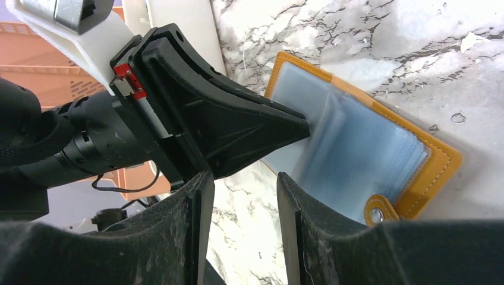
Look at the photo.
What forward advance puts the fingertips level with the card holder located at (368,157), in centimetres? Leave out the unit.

1.8

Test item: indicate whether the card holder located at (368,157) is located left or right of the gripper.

right

